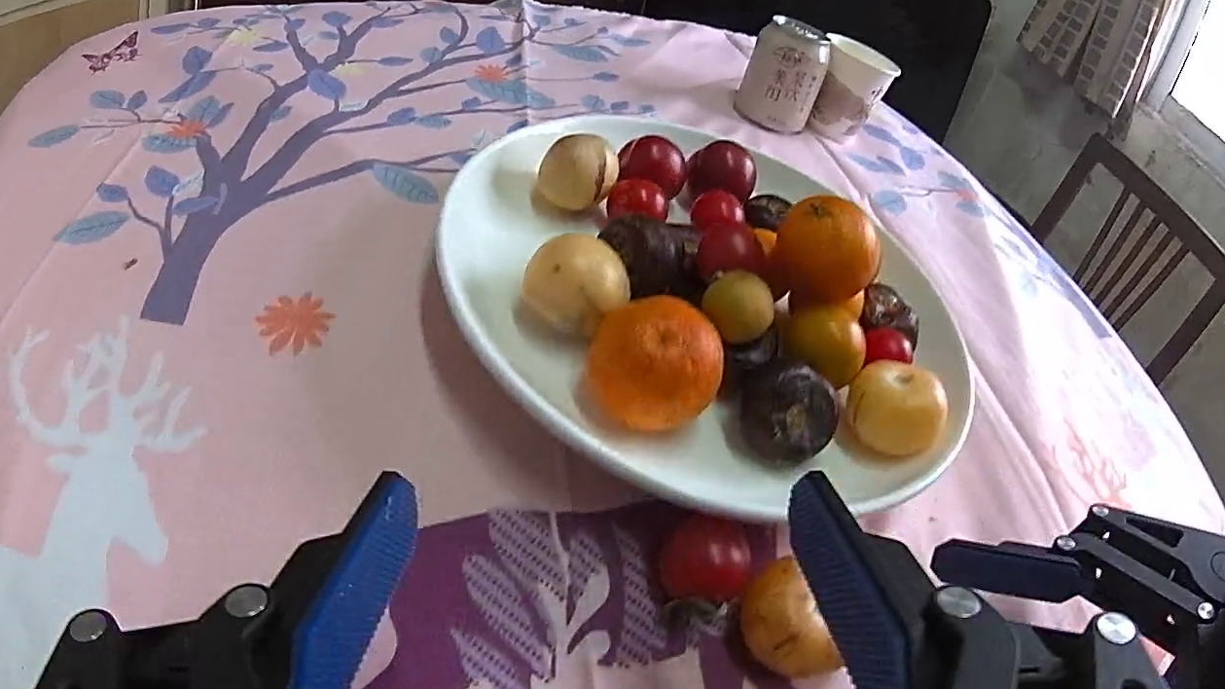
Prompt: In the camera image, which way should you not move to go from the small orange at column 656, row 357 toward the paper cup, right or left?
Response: Left.

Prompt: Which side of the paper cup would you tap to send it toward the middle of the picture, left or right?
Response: Right.

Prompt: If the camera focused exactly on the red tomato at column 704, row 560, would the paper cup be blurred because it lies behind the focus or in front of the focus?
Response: Behind the focus.

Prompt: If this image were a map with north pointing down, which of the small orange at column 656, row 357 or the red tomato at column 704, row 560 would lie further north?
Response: The red tomato.

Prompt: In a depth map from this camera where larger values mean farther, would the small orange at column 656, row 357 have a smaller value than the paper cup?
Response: Yes.

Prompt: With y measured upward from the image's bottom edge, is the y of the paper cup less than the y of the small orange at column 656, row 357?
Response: No.

